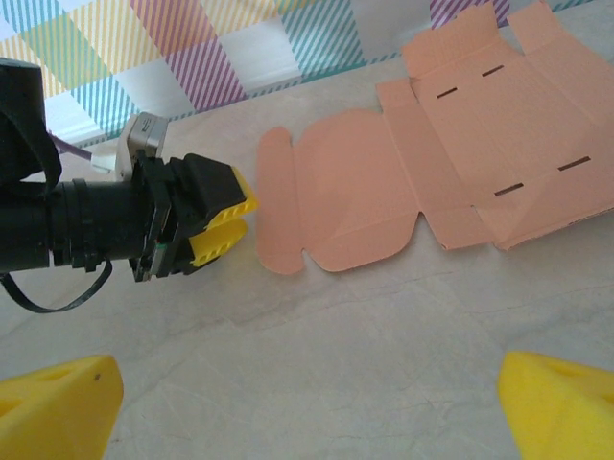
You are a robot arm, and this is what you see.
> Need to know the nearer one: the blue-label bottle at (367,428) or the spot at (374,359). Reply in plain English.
No blue-label bottle in view, so I can't say.
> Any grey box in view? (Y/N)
N
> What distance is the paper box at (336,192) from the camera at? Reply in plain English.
The paper box at (336,192) sits about 0.35m away.
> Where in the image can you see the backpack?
I can't spot any backpack.
